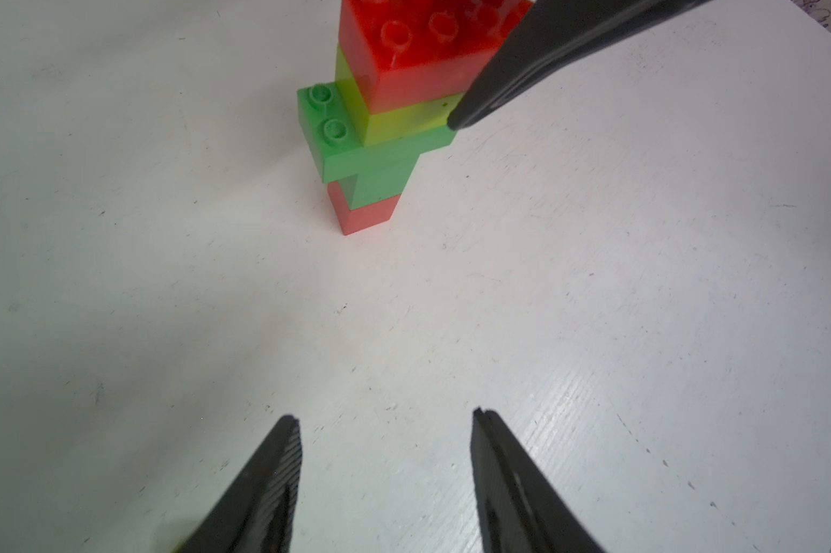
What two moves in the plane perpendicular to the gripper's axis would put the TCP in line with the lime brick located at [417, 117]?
0.9cm to the right, 6.1cm up
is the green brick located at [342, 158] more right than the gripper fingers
no
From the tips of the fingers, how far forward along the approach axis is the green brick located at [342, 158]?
7.4cm
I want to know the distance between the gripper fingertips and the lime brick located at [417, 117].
9.7cm
